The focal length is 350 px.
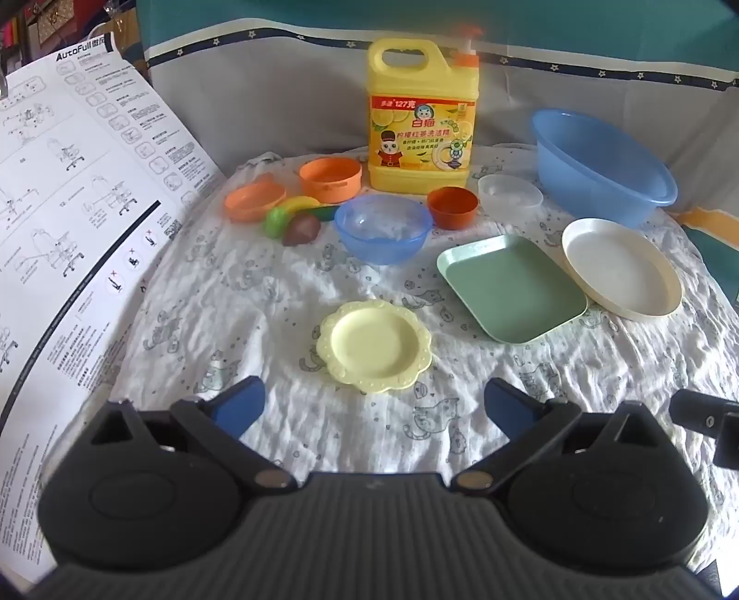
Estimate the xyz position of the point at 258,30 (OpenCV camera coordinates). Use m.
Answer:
(-0.202, -0.471, 0.447)

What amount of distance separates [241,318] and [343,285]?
11.1 cm

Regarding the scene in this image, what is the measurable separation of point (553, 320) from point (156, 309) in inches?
17.28

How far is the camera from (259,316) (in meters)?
0.331

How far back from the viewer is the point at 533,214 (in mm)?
411

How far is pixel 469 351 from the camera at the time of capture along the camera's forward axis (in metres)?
0.295

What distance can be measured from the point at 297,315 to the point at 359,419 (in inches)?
4.98

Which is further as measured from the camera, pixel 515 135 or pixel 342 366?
pixel 515 135

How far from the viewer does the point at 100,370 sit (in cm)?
30.4

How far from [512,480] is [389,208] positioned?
0.363m

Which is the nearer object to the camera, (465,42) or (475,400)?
(475,400)

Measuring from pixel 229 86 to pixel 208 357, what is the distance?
533 millimetres

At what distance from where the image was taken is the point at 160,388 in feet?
0.900

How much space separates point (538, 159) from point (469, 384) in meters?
0.408

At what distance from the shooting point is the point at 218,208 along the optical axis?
476 millimetres

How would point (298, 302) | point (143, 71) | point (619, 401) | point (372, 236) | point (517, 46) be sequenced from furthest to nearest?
point (143, 71) → point (517, 46) → point (372, 236) → point (298, 302) → point (619, 401)

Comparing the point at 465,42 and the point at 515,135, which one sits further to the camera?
the point at 515,135

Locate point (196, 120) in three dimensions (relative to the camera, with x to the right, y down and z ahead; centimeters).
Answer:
(-36.7, -36.6, 57.9)

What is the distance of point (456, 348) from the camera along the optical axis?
0.975 feet

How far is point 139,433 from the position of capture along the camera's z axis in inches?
2.62

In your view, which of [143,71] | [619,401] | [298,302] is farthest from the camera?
[143,71]

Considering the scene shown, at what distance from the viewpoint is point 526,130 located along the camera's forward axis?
53.4 cm

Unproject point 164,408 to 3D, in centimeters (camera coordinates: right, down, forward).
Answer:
(-19.1, 10.3, 26.1)
